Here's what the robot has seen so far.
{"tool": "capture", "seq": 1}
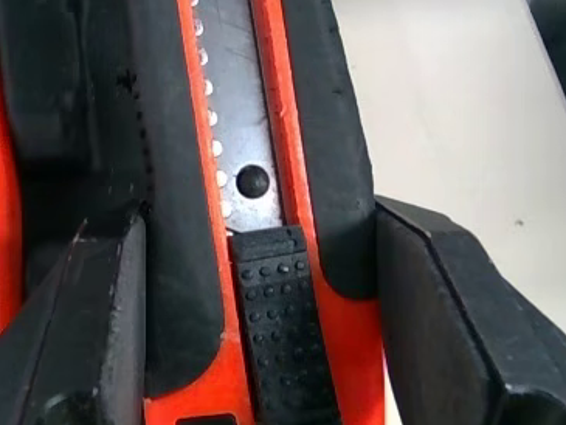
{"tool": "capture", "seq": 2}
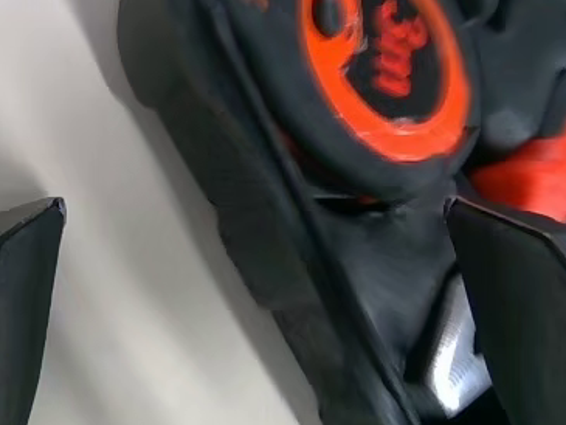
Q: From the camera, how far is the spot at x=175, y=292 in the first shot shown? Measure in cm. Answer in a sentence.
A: In camera coordinates, the spot at x=175, y=292 in the first shot shown has a depth of 9.3 cm.
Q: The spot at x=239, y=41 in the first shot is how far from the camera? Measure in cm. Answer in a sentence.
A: Measured from the camera, the spot at x=239, y=41 in the first shot is 10.9 cm away.
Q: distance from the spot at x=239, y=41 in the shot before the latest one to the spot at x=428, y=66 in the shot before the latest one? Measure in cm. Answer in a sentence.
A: The real-world distance between the spot at x=239, y=41 in the shot before the latest one and the spot at x=428, y=66 in the shot before the latest one is approximately 10.7 cm.
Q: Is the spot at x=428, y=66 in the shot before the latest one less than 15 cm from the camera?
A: No
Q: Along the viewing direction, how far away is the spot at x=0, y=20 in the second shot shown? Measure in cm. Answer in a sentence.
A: The distance from the camera to the spot at x=0, y=20 in the second shot shown comes out to 10.0 cm.
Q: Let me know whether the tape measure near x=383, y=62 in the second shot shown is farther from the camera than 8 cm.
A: Yes
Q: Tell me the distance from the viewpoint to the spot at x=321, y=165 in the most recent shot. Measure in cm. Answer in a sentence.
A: From the lens, the spot at x=321, y=165 in the most recent shot is about 10.8 cm away.
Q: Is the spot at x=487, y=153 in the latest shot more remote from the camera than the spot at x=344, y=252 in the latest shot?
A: Yes
